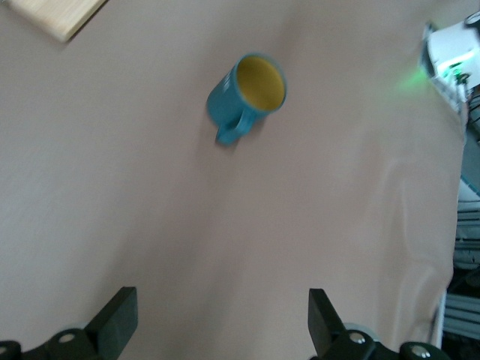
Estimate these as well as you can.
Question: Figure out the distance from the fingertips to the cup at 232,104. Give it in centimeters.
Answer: I'd put it at 26.7 centimeters.

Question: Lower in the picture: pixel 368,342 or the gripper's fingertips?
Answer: In the picture, pixel 368,342 appears lower than the gripper's fingertips.

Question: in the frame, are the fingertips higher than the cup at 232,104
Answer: No.

